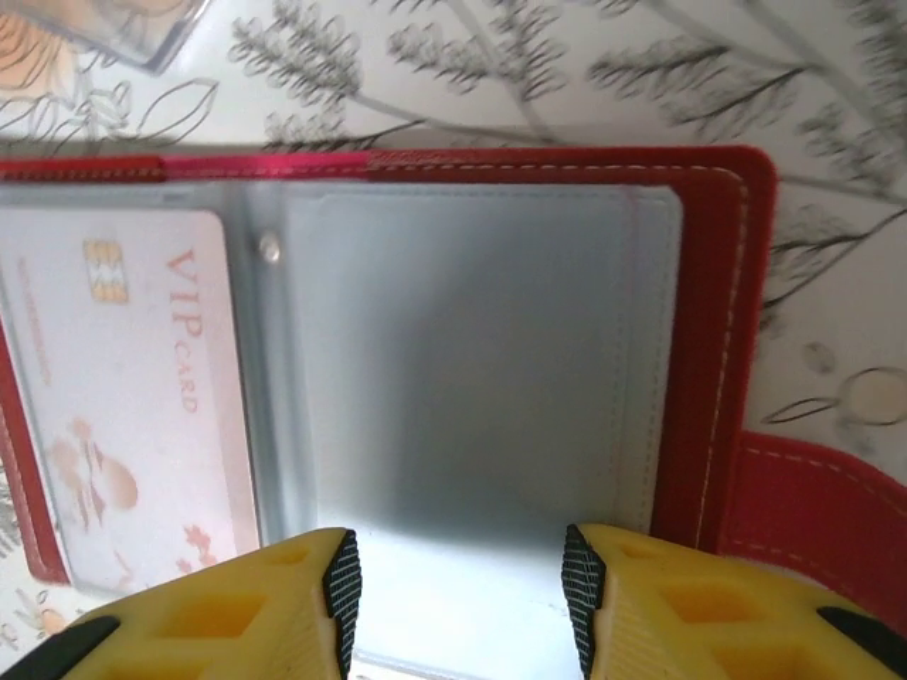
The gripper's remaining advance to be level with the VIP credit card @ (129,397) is 0.026 m.
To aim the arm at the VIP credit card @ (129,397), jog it 0.067 m left and 0.015 m up.
